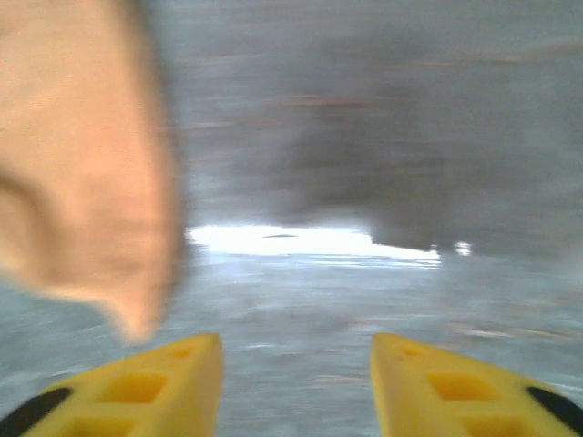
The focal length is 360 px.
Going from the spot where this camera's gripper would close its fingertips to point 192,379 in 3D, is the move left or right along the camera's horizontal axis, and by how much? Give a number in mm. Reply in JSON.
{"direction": "left", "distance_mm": 21}

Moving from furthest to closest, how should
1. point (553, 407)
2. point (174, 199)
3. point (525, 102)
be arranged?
1. point (174, 199)
2. point (525, 102)
3. point (553, 407)

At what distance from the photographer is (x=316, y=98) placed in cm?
10.6

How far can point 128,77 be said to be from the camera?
0.114m

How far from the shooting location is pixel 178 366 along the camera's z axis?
2.84 inches

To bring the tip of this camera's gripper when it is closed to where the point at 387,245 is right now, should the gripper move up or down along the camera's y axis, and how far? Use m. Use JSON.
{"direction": "up", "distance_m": 0.025}

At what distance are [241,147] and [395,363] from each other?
78 millimetres

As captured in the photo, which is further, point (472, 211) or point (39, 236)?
point (39, 236)

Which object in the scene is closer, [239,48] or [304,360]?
[239,48]

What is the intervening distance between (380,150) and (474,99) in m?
0.029

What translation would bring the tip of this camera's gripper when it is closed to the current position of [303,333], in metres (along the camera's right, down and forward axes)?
(0.003, 0.011, 0.047)

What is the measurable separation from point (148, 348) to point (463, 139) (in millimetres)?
153

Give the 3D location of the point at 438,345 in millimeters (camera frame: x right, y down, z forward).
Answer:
(53, 48, 131)

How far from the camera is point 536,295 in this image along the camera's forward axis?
11.6cm

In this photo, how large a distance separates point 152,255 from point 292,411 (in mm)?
93

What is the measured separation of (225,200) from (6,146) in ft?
0.286

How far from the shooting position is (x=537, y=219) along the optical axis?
4.22 inches

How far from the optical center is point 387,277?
0.124 metres

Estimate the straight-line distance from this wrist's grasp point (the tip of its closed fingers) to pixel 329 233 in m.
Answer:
0.042

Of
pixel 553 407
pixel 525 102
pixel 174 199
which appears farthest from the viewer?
pixel 174 199

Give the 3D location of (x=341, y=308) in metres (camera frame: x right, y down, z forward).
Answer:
(0.017, 0.034, 0.132)

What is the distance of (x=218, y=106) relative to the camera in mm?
112

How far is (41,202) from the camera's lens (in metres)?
0.140

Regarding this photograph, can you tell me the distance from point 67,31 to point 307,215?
0.096 m

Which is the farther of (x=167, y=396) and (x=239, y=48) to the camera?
(x=239, y=48)

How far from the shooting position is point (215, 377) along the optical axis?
9.0 centimetres

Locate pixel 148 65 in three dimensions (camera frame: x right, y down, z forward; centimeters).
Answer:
(-4.6, -4.7, 11.2)
